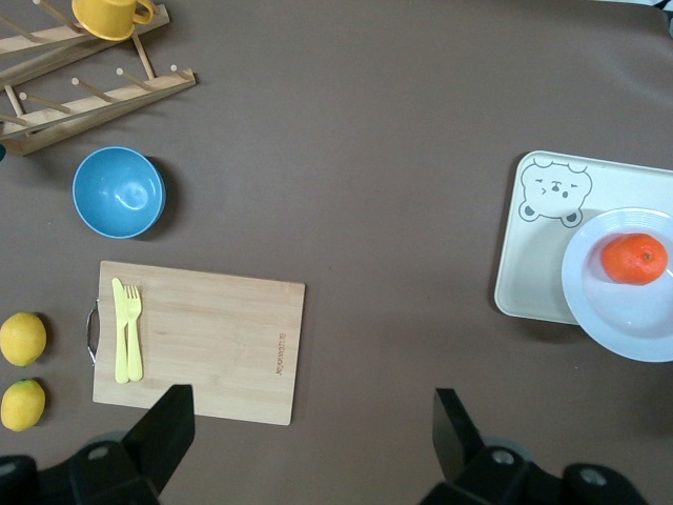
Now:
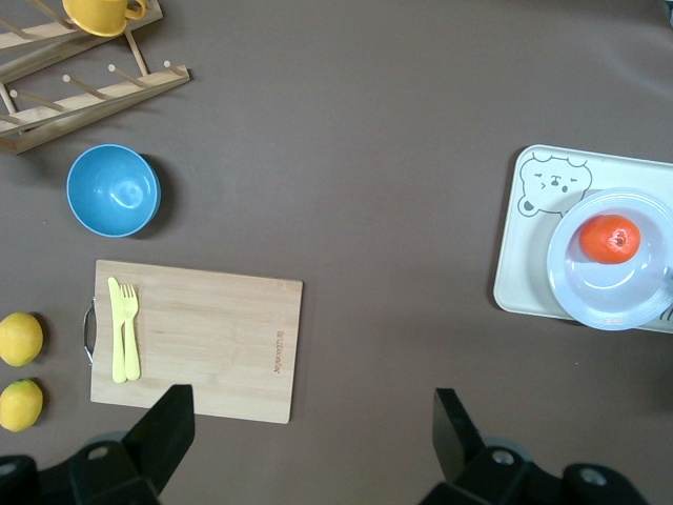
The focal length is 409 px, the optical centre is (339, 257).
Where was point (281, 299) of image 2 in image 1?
[284, 301]
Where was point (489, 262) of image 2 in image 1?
[490, 266]
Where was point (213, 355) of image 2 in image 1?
[216, 356]
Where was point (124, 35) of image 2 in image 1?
[131, 39]
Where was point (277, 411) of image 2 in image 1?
[278, 413]
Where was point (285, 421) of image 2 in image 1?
[286, 422]
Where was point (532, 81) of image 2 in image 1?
[533, 88]
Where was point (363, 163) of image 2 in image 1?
[366, 167]
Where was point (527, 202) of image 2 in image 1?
[528, 207]
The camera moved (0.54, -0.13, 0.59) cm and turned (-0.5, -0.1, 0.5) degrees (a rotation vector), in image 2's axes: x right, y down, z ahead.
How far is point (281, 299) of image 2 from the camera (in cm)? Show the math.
Match in image 1: (284, 301)
Lens distortion: small
Without the rotation = (284, 301) rotated by (0.5, 0.1, -0.5) degrees = (285, 298)
Shift in x = 285 - 281 = 4 px, too small to triangulate
Depth by eye ≈ 64.7 cm
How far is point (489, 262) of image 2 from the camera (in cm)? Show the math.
Match in image 1: (490, 266)
Lens distortion: small
Without the rotation = (490, 266) rotated by (0.5, 0.1, -0.5) degrees = (491, 261)
Shift in x = 491 - 489 = 2 px, too small to triangulate
Depth by eye ≈ 65.3 cm
